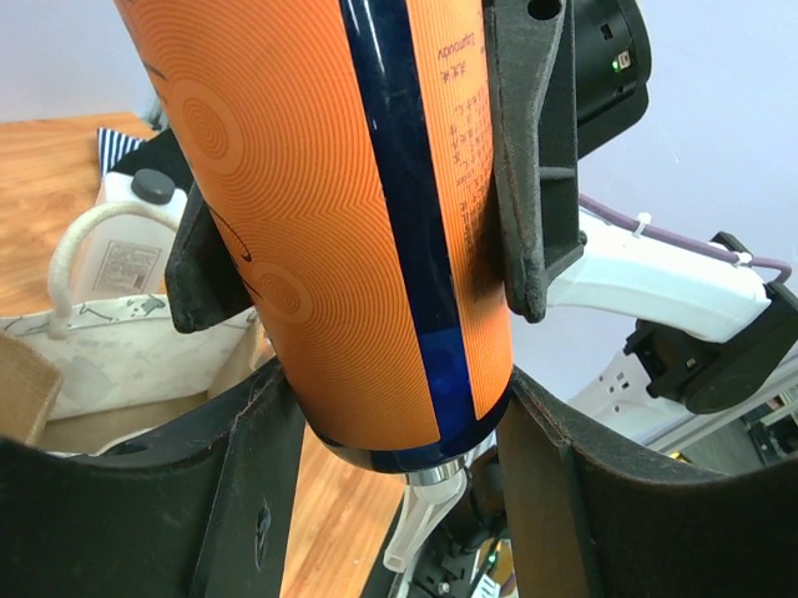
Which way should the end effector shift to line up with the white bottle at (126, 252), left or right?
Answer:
Left.
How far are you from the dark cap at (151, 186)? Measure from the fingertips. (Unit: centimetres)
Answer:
~39.7 centimetres.
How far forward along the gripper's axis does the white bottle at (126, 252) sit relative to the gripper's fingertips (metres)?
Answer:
~0.255 metres.
